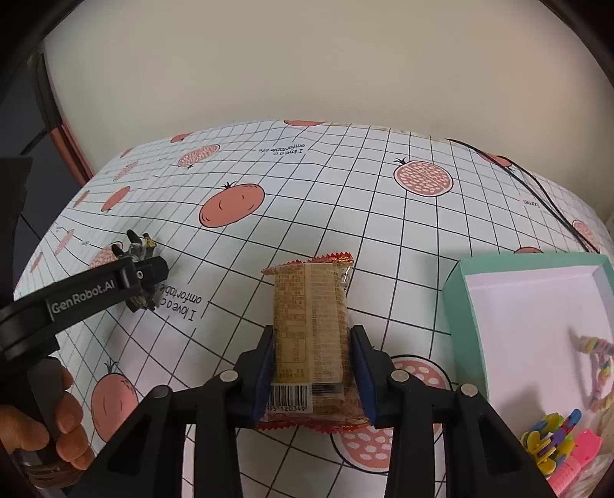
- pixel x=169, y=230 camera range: 21 centimetres
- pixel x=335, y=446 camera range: 10 centimetres
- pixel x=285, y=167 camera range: 24 centimetres
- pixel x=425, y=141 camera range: 25 centimetres
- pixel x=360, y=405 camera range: 9 centimetres
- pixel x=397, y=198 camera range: 19 centimetres
